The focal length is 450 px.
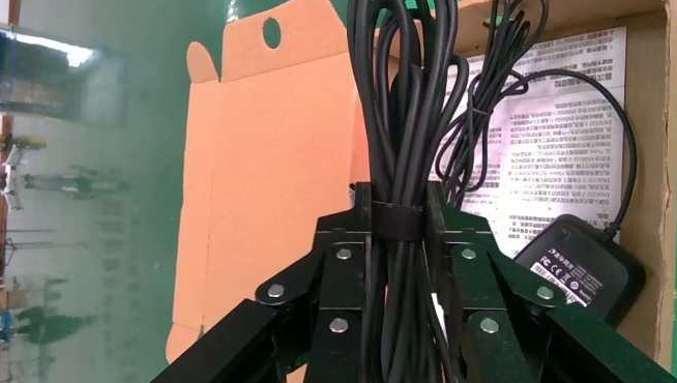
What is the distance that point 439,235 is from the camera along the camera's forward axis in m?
0.129

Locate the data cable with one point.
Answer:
(403, 70)

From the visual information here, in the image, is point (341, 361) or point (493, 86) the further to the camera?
point (493, 86)

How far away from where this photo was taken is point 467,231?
131 mm

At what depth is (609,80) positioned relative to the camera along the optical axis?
216 mm

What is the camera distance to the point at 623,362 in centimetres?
8.3

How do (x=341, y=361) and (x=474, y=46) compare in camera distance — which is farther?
(x=474, y=46)

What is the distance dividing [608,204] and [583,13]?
96mm

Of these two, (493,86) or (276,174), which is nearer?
(493,86)

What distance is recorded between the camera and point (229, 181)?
1.313 feet

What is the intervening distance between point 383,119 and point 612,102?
0.439ft

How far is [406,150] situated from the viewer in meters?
0.153

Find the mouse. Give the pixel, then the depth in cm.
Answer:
[580,264], 20.2 cm

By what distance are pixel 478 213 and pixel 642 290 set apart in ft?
0.312

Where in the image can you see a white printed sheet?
(553, 131)

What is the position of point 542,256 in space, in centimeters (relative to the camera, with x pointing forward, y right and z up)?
(21.4, 10.1, -3.2)

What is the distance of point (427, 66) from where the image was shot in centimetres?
15.4

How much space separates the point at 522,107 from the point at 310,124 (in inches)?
5.70

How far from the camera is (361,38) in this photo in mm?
152

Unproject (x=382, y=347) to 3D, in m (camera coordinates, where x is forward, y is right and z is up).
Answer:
(0.151, 0.015, -0.052)
